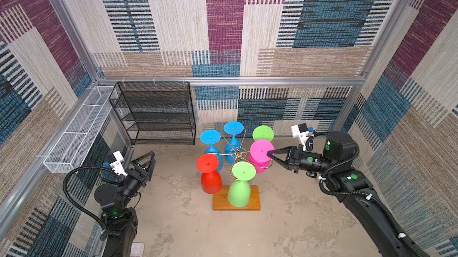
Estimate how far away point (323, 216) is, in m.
0.927
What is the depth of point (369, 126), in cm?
94.6
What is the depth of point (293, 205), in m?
0.966
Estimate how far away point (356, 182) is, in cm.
51.6
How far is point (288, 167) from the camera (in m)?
0.618
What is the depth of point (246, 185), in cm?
71.3
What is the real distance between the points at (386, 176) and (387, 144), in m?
0.128
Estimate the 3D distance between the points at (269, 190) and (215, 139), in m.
0.418
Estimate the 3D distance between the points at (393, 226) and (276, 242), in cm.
48.3
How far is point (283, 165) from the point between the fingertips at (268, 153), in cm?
6.2
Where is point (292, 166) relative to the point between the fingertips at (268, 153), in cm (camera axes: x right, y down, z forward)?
5.5, 3.8, -6.8
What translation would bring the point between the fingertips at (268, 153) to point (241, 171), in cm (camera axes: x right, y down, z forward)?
-8.5, 5.5, -0.2
